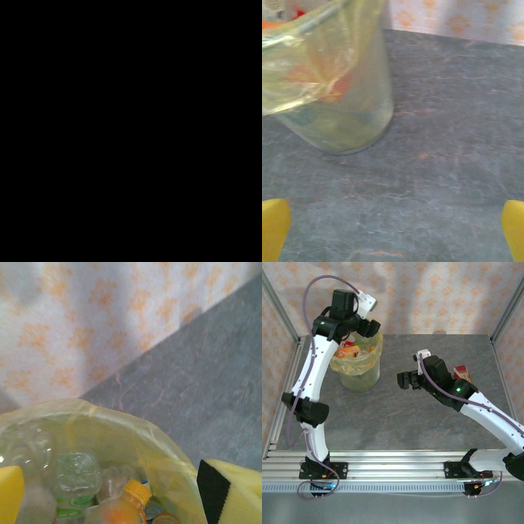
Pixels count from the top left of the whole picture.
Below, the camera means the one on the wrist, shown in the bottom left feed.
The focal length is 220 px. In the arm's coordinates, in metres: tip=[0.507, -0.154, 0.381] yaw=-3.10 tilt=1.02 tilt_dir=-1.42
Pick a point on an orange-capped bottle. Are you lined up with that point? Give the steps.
Orange-capped bottle: pixel (127, 502)
Where the gripper would land if it went straight down: (141, 505)
Offset right in the picture: about -0.015 m
Offset up in the picture: about 0.003 m
Picture right, in the arm's axes = (cos(yaw), sin(yaw)) = (cos(-3.10), sin(-3.10)) = (-0.999, -0.042)
Picture up, in the arm's axes = (-sin(yaw), cos(yaw)) = (0.042, -0.999)
Move = offset right * picture right + offset up * picture up = -0.015 * (-0.999, -0.042) + 0.003 * (0.042, -0.999) = (0.015, -0.002) m
Goal = tip + move = (0.507, -0.154) + (0.015, -0.002) = (0.522, -0.156) m
Length of the move = sqrt(0.015^2 + (-0.002)^2) = 0.015 m
Lined up (within 0.02 m)? 0.015 < 0.02, so yes
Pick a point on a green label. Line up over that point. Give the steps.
Green label: pixel (81, 501)
Where the gripper would land if it went straight down: (141, 505)
Offset right in the picture: about -0.076 m
Offset up in the picture: about 0.008 m
Picture right, in the arm's axes = (cos(yaw), sin(yaw)) = (cos(-3.10), sin(-3.10)) = (-0.999, -0.042)
Picture up, in the arm's axes = (-sin(yaw), cos(yaw)) = (0.042, -0.999)
Move = offset right * picture right + offset up * picture up = -0.076 * (-0.999, -0.042) + 0.008 * (0.042, -0.999) = (0.076, -0.005) m
Goal = tip + move = (0.507, -0.154) + (0.076, -0.005) = (0.583, -0.159) m
Length of the move = sqrt(0.076^2 + (-0.005)^2) = 0.076 m
Lined up before the move (within 0.02 m)? 0.076 >= 0.02, so no
